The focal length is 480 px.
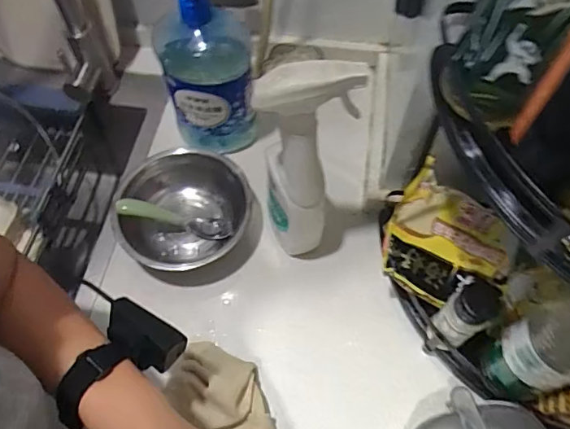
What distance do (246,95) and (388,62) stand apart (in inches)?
10.00

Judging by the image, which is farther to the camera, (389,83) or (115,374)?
(389,83)

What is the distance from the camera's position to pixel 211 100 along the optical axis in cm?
58.6

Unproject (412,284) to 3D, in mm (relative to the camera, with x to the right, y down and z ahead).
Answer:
(133, 73, 515)

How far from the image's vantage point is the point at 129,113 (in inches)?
29.06

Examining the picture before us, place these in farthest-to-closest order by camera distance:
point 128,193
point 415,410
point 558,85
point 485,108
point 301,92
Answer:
point 128,193 → point 415,410 → point 301,92 → point 485,108 → point 558,85

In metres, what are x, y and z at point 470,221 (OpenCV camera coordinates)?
(0.204, 0.007, 0.543)

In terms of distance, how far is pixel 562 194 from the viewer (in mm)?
307

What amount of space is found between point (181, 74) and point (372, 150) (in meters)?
0.280

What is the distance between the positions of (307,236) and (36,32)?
0.486 m

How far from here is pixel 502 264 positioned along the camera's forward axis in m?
0.533

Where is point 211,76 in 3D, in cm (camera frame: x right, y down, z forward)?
(-9.1, -17.2, 59.3)

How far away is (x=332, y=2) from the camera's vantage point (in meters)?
0.727

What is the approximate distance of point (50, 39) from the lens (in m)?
0.665

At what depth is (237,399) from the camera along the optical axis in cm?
48.2

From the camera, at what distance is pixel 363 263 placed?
0.600 meters

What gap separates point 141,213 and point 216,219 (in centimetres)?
9.7

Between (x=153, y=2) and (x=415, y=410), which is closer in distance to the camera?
(x=415, y=410)

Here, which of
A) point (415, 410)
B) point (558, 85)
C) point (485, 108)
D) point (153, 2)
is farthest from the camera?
point (153, 2)

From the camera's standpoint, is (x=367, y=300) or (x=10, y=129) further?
(x=10, y=129)

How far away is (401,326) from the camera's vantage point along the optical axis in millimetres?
570

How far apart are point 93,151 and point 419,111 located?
0.609m

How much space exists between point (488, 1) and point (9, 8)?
642mm
